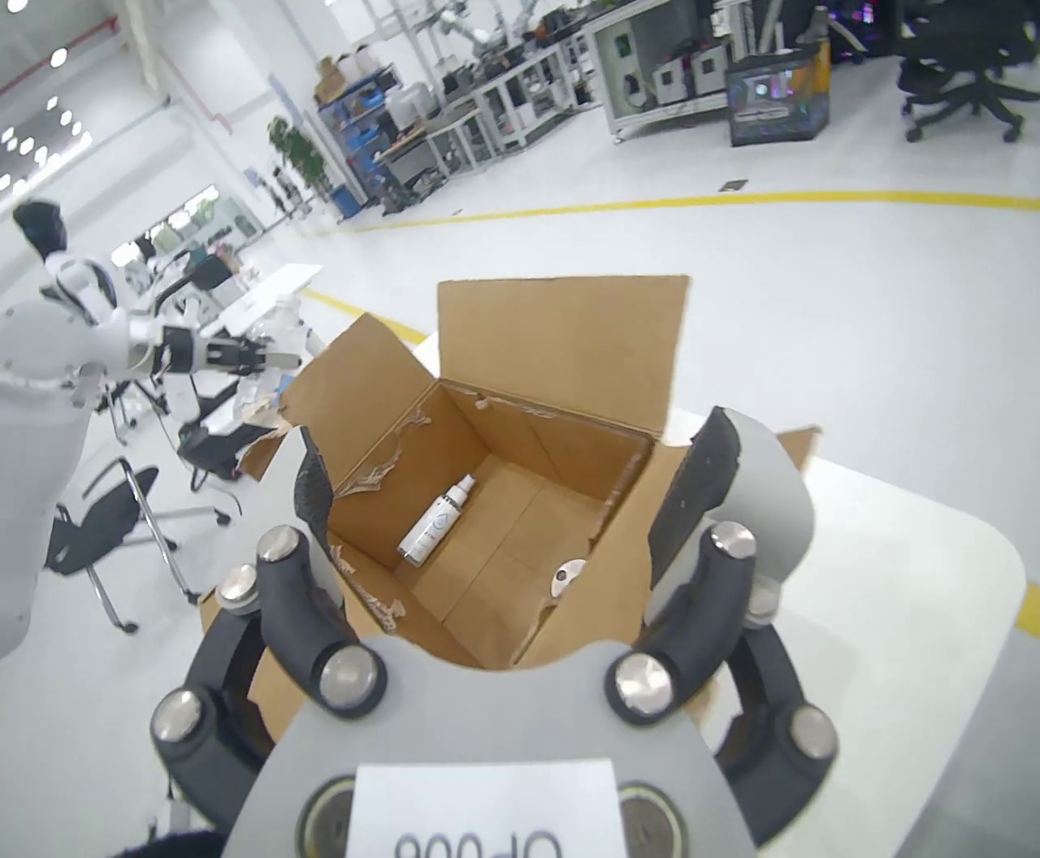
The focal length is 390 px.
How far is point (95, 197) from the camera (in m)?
4.894
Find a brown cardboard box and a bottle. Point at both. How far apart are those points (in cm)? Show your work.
Brown cardboard box: pixel (547, 400), depth ≈ 37.8 cm
Bottle: pixel (435, 522), depth ≈ 50.9 cm
Gap across the image ≈ 20.2 cm
Depth gap = 50.9 − 37.8 = 13.1 cm
Distance = √(gap across the image² + depth gap²) = √(20.2² + 13.1²) = 24.1 cm
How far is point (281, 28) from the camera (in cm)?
468.4
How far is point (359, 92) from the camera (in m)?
4.954
